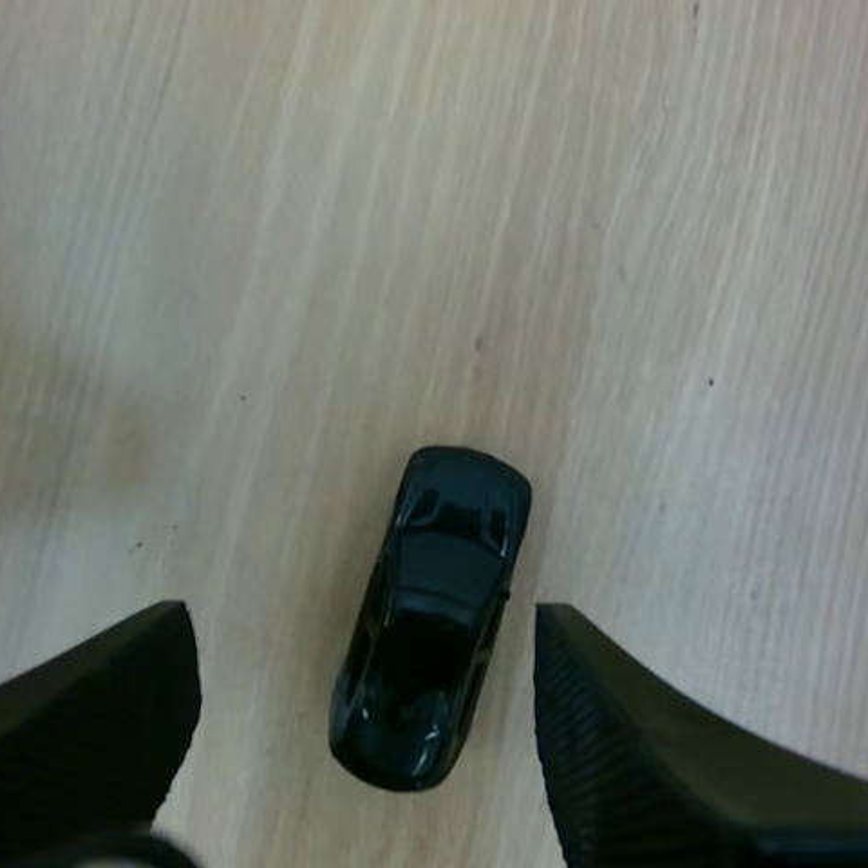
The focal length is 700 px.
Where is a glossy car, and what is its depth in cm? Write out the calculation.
Position in the image: (431, 615)
Edges: (377, 785), (484, 454)
Size in the image = √((484 − 377)² + (785 − 454)²) = 348 px
Actual size ≈ 6.7 cm
Depth = focal length × actual size ÷ size in the image = 700 × 6.7 ÷ 348 = 13.5 cm
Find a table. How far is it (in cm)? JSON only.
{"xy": [765, 270], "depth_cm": 15.6}
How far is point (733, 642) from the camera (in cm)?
15.3
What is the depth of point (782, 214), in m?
0.157
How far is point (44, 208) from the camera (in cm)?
15.5
